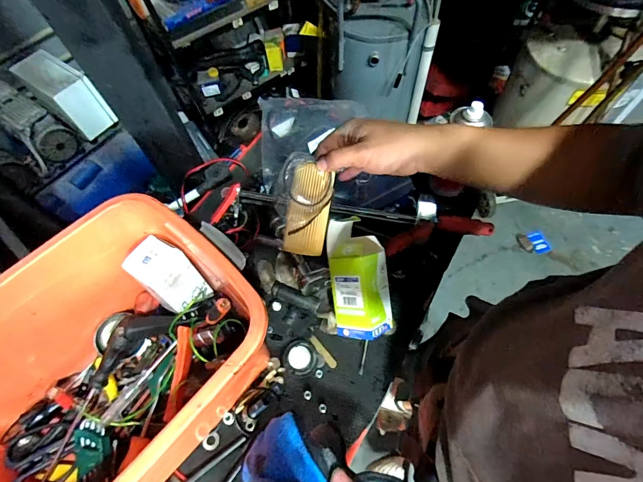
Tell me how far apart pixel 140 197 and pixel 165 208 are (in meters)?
0.033

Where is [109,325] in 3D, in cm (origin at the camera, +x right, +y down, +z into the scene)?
(-31.1, 12.3, 50.8)

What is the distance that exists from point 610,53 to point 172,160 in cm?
126.0

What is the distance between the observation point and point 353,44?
124.1cm

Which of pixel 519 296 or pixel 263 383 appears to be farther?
pixel 263 383

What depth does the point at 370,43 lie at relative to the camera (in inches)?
48.80

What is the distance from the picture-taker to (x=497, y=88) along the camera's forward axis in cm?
212.1

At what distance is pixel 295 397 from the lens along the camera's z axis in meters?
0.504

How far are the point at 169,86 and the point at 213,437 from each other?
1.581 metres

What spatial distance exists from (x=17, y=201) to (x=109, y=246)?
0.679m

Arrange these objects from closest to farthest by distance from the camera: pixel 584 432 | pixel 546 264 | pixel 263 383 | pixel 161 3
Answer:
1. pixel 584 432
2. pixel 263 383
3. pixel 161 3
4. pixel 546 264

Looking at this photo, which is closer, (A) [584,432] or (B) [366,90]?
(A) [584,432]

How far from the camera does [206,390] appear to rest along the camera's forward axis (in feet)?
1.062

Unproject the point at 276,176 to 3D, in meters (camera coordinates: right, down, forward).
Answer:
(-0.083, -0.121, 0.647)

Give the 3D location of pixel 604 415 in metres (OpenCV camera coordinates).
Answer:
(0.166, 0.102, 0.204)

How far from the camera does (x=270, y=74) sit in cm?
163.6

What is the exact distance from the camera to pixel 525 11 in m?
1.584

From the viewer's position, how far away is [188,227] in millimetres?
405

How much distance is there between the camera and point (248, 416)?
48.3 centimetres

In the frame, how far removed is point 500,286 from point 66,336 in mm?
1547

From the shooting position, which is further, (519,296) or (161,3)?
(161,3)

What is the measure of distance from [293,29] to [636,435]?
180.8cm

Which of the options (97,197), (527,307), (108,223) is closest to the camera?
(527,307)
